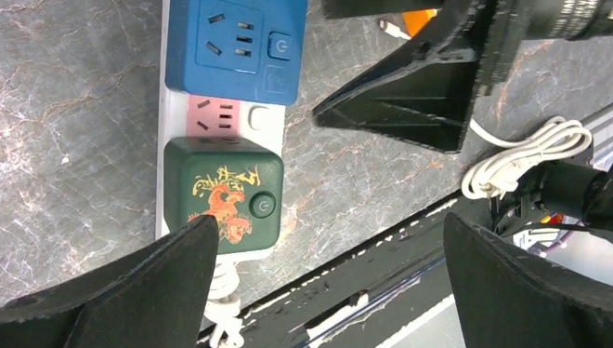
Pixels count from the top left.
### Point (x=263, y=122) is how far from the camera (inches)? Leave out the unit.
9.4

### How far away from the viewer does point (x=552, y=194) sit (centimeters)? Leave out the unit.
45.5

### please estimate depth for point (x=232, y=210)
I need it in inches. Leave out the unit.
8.5

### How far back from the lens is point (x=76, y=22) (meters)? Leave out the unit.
0.241

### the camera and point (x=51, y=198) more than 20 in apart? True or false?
False

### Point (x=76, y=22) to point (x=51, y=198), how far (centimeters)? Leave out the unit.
10.6

